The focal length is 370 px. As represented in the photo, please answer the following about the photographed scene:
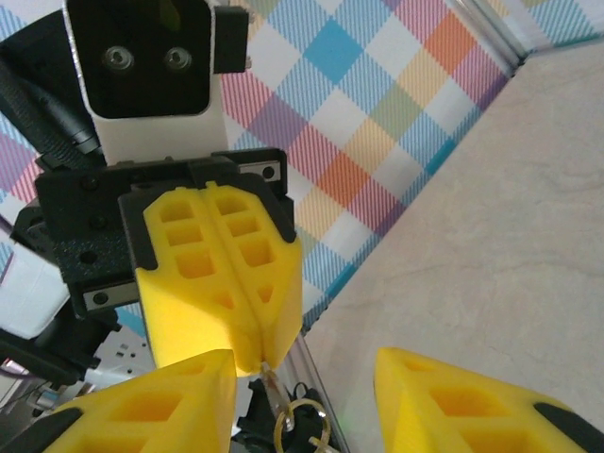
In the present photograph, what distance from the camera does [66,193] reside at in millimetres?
129

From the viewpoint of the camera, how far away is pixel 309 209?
0.772 metres

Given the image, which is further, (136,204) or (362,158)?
(362,158)

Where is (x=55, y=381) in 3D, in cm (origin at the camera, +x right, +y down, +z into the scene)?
(-27.3, 17.3, 41.4)

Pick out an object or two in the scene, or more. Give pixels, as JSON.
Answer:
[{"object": "key ring", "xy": [302, 401]}]

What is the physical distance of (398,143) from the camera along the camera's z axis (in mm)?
776

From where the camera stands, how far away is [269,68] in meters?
0.686

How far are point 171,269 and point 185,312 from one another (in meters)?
0.013

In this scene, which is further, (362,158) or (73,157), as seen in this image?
(362,158)

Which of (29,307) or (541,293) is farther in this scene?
(541,293)

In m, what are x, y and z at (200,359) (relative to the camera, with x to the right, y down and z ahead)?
(-0.022, 0.030, 0.083)

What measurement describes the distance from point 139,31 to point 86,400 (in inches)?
4.15

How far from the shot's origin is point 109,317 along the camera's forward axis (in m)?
0.453

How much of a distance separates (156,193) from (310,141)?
0.637 m

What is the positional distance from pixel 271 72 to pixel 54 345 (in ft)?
1.812

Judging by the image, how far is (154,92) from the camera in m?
0.129

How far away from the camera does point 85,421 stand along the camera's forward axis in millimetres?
60

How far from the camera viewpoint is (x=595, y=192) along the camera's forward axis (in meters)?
0.430
